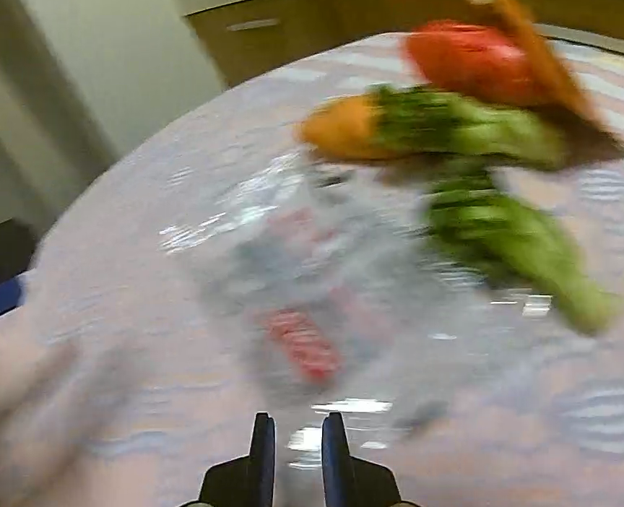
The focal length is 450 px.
Relative to the camera, is the spot at (108,141) nearer than the spot at (401,20)? Write 1 for yes and 0 for no. -> 0
What's the straight distance from the spot at (14,448) over to the spot at (108,141)? -> Around 681 mm
Depth to the spot at (471,35), please. -> Around 192 mm
Tell which is farther away: the spot at (14,448) or the spot at (72,11). -> The spot at (72,11)
So how far away from us is the spot at (413,213) in this picture? -> Around 206 mm
How far is the spot at (401,20) to the spot at (72,11)? -> Around 558 mm
